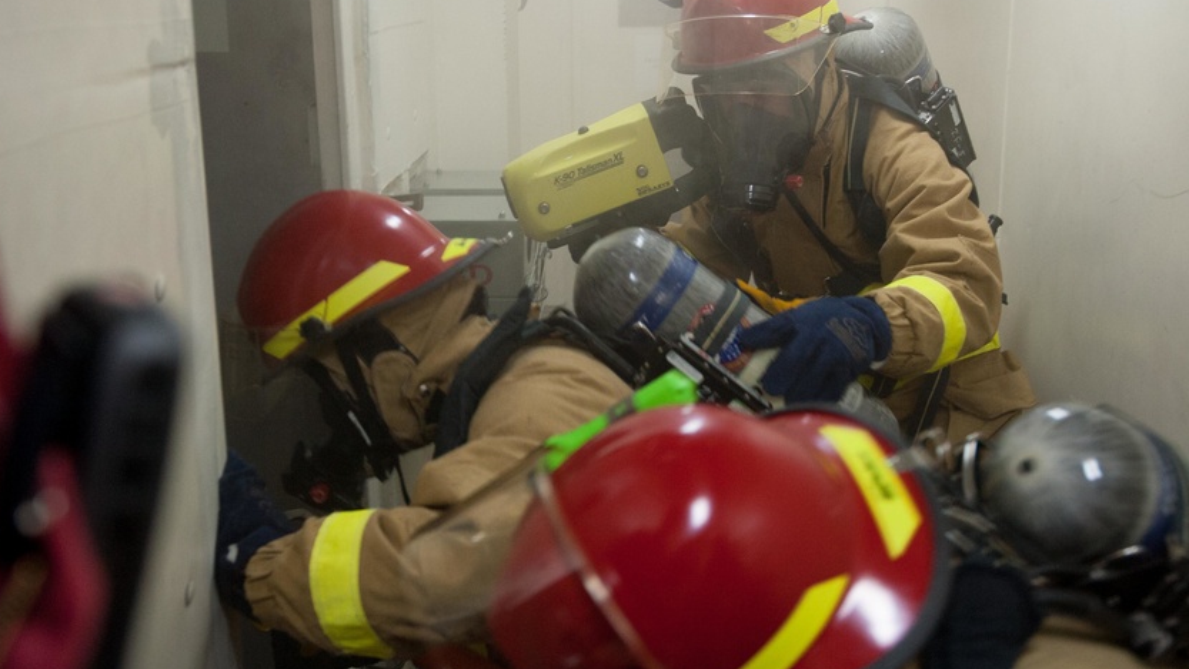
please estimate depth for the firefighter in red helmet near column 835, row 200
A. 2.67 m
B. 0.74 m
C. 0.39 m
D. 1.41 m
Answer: A. 2.67 m
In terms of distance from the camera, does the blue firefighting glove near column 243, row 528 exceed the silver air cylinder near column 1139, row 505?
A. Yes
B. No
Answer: A. Yes
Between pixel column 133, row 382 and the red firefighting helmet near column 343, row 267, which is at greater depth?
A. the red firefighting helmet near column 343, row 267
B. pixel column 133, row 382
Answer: A. the red firefighting helmet near column 343, row 267
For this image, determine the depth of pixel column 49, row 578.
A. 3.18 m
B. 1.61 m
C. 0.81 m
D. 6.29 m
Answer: C. 0.81 m
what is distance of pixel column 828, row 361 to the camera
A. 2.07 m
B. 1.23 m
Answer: A. 2.07 m
